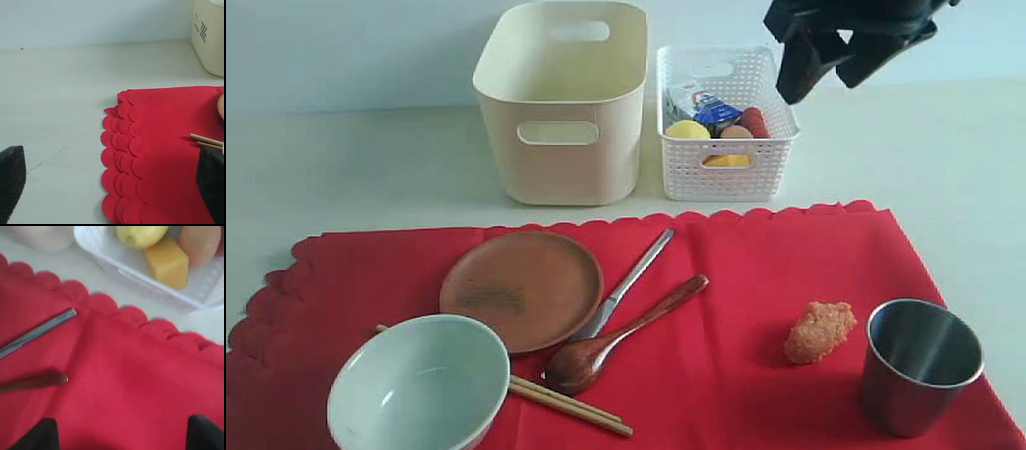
How far away does the cloth near (138, 380) sit from the point where this was shot?
32.3 cm
Give me the side offset to the cloth near (138, 380), measured from the fingertips.
2.2 cm right
